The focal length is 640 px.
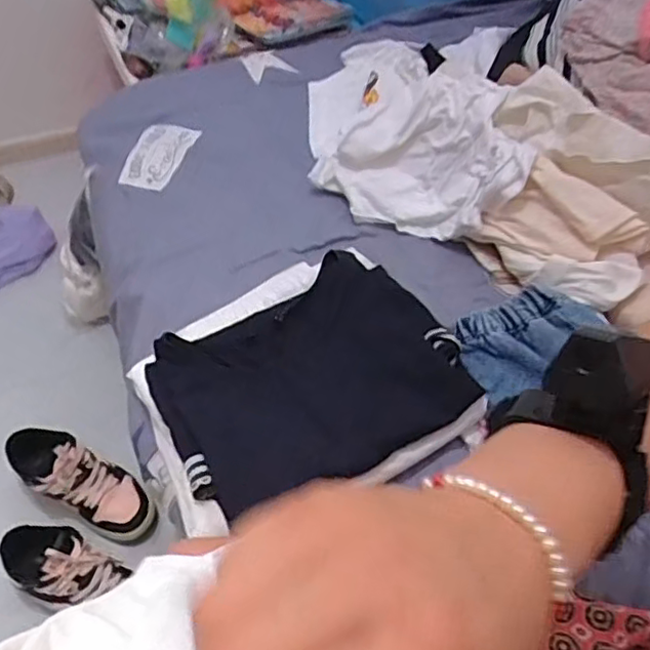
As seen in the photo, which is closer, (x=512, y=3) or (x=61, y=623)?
(x=61, y=623)

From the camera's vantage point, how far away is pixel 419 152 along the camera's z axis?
2.882ft

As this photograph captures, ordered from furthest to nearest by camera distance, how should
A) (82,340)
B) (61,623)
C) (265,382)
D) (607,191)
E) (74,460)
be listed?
(82,340), (74,460), (607,191), (265,382), (61,623)

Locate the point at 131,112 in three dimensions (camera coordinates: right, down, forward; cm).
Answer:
(-32.1, -35.3, 106.0)

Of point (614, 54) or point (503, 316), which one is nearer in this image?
point (503, 316)

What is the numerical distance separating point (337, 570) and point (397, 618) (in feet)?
0.068

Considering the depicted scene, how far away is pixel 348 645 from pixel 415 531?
4.3 cm

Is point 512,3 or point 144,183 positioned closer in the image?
point 144,183

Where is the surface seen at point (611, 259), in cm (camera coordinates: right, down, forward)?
(34.0, -7.7, 76.0)

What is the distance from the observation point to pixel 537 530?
22.6cm

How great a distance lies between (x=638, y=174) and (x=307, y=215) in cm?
41.7

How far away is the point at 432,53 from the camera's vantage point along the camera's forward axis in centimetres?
110.0

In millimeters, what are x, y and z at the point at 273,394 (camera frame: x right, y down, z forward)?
(-52, 70, 643)

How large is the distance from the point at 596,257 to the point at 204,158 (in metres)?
0.564

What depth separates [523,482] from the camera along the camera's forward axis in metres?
0.266

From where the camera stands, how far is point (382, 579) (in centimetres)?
17.2

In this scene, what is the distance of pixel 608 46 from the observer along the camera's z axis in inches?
35.67

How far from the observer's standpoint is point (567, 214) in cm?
76.5

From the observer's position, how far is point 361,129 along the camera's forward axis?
2.871ft

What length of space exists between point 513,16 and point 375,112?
20.70 inches

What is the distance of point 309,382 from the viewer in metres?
0.654

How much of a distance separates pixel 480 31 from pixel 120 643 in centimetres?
120.3

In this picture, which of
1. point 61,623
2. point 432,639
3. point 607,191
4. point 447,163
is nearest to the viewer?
point 432,639
